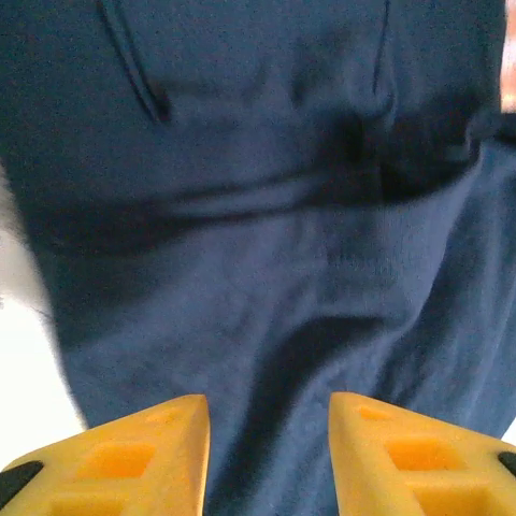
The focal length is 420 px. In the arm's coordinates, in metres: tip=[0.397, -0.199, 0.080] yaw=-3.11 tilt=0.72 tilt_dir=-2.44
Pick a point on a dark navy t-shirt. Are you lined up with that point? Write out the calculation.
Dark navy t-shirt: at (271, 192)
Going straight down, the gripper lands at: (179, 361)
Gap right in the image: about 0.038 m
Gap up in the image: about 0.057 m
Image right, in the arm's axes = (cos(yaw), sin(yaw)) = (cos(-3.11), sin(-3.11)) = (-1.000, -0.032)
Image up, in the arm's axes = (-sin(yaw), cos(yaw)) = (0.032, -1.000)
Move = gap right * image right + gap up * image up = 0.038 * (-1.000, -0.032) + 0.057 * (0.032, -1.000) = (-0.036, -0.058) m
New position = tip + move = (0.397, -0.199) + (-0.036, -0.058) = (0.361, -0.257) m
Length of the move = sqrt((-0.036)^2 + (-0.058)^2) = 0.068 m
Lined up (within 0.02 m)? 0.068 >= 0.02, so no
